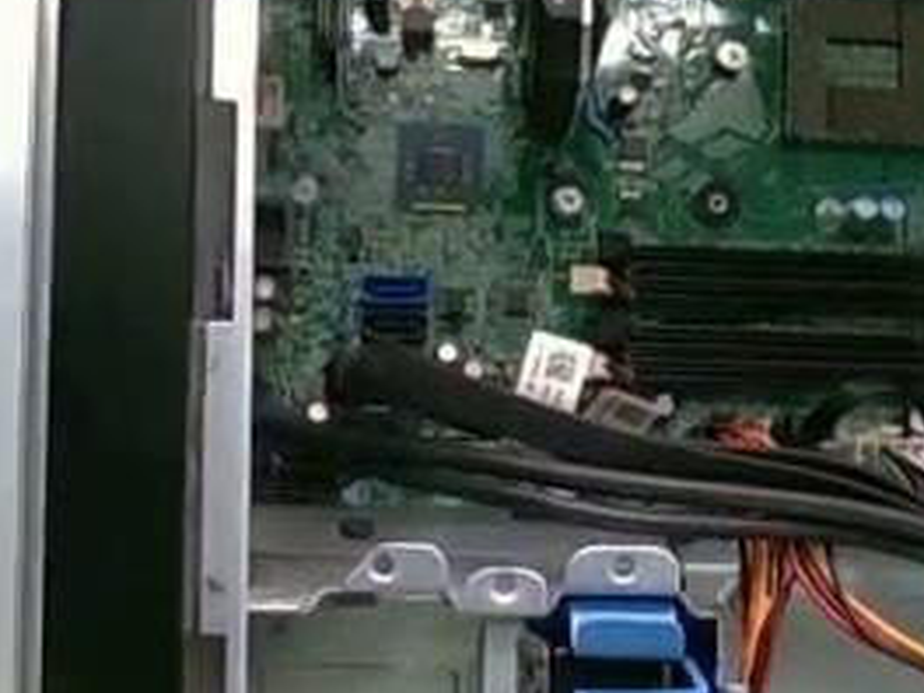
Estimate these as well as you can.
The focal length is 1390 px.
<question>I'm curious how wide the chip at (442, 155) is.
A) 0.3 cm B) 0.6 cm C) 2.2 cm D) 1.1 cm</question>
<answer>C</answer>
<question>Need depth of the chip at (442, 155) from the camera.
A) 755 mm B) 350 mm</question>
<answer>B</answer>
